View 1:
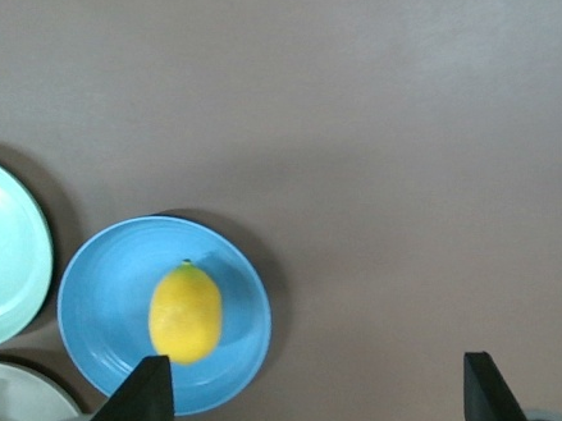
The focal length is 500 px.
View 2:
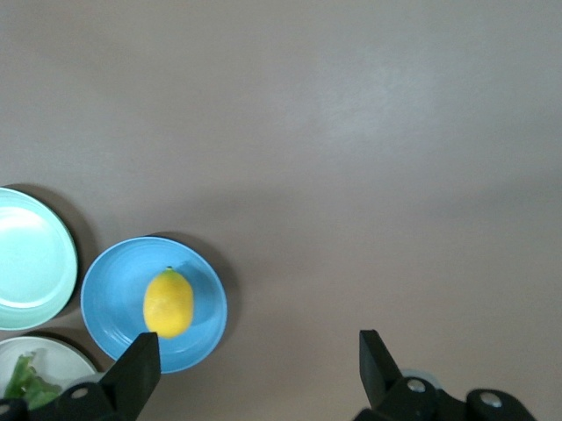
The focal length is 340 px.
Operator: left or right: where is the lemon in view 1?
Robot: left
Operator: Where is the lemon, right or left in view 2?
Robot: left
